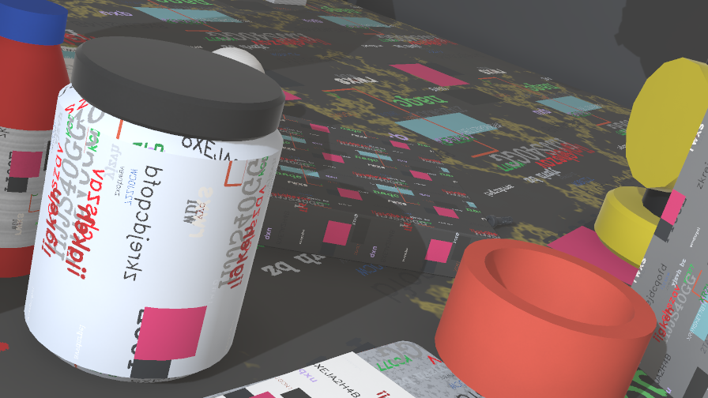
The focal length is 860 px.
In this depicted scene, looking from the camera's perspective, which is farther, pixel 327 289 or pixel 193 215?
pixel 327 289

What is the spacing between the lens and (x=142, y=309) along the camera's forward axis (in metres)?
0.320

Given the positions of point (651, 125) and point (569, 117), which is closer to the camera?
point (651, 125)

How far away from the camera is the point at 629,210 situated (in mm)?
633

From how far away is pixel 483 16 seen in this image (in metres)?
1.399

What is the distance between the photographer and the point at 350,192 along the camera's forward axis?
52.0cm

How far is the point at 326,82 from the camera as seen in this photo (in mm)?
908

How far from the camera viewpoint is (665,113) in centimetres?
62.2

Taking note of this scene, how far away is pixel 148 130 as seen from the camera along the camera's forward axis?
0.983 feet

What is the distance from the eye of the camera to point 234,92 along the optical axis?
0.317m

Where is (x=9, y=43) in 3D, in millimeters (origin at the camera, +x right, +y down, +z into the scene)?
(-141, -64, 352)

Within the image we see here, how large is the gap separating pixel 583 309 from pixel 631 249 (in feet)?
0.615

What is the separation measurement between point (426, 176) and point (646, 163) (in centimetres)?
17.1

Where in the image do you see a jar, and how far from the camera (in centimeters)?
[152,208], 30.5 centimeters

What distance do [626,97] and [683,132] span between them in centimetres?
72.7

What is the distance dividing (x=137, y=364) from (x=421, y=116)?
0.593 m

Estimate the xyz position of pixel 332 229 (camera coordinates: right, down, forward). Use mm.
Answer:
(-12, 17, 490)

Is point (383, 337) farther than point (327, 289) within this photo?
No
